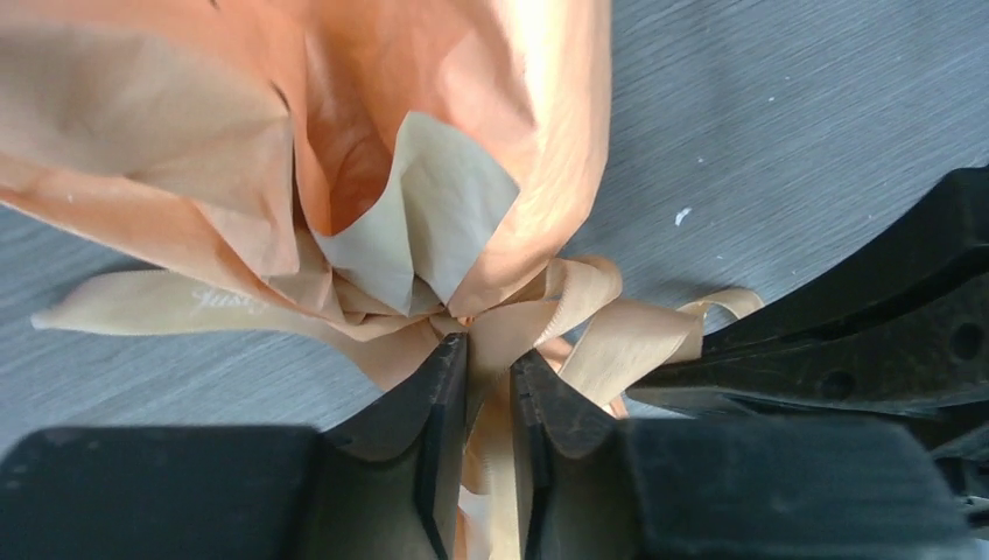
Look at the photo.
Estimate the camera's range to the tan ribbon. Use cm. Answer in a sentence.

The tan ribbon sits 14.8 cm from the camera.

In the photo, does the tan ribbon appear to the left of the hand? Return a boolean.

False

